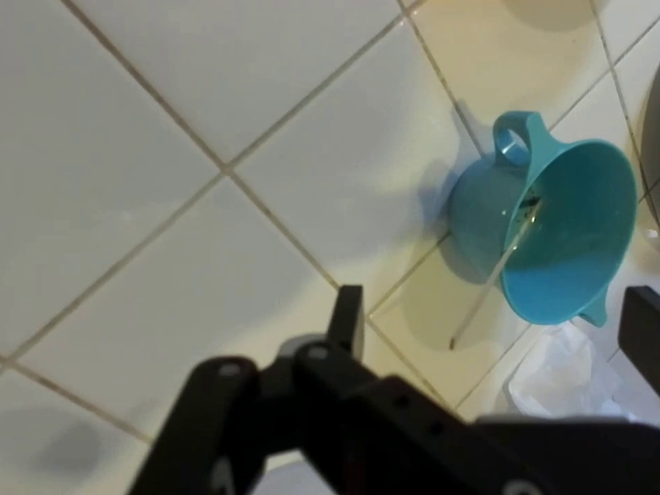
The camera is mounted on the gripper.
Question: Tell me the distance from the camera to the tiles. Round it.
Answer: 10 in

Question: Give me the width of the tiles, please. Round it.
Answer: 4 in

